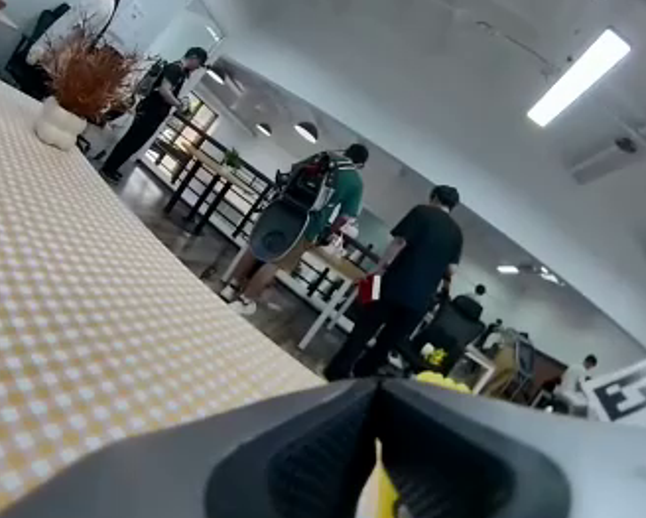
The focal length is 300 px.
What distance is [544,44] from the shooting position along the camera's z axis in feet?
6.307

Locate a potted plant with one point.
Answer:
(89, 77)

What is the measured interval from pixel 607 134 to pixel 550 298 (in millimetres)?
2772

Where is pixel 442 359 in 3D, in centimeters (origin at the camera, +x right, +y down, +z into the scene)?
(101.9, 90.2, 242.0)

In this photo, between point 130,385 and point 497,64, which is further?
point 497,64

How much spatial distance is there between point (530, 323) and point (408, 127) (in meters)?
3.641

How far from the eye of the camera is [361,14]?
3355mm

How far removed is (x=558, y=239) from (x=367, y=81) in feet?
10.465

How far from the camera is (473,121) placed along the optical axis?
3155mm

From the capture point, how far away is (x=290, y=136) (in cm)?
532.0

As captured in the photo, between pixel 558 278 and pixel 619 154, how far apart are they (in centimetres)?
165.3

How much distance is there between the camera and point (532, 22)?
1824mm

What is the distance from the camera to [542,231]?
9.881 feet

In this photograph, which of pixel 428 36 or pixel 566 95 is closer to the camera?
pixel 566 95

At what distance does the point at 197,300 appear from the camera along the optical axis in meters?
0.476

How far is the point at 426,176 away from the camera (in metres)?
3.305

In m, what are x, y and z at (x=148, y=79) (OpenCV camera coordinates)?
(-1.800, -1.726, 2.506)

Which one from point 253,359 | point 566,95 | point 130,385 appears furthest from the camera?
point 566,95
